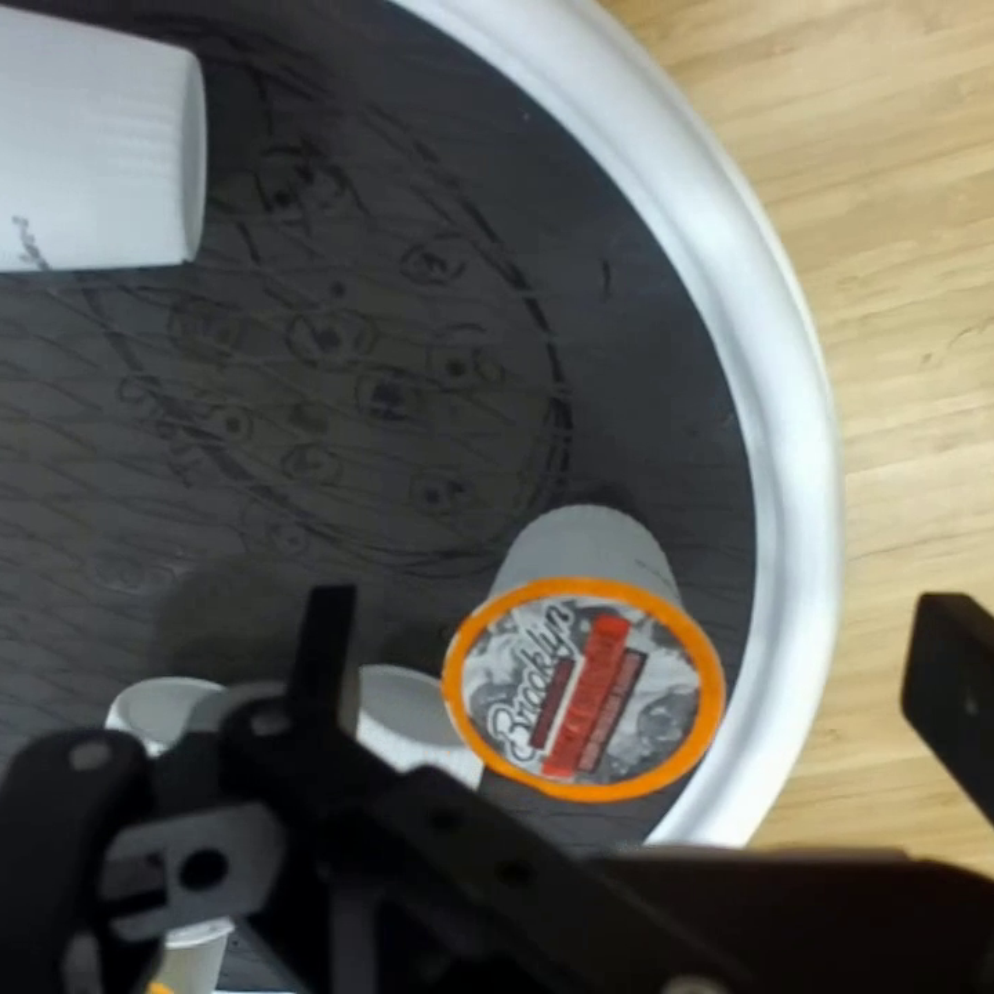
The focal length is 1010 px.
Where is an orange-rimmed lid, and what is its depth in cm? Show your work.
Location: (581, 667)
Edge pixels: (453, 642), (714, 734)
Span in the image = sqrt((714 - 453)^2 + (734 - 642)^2) = 277 px
Physical span ≈ 5.1 cm
Distance = focal length * physical span / span in the image = 1010 * 5.1 / 277 = 18.6 cm
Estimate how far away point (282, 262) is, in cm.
20.0
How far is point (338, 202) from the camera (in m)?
0.194
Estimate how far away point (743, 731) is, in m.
0.231
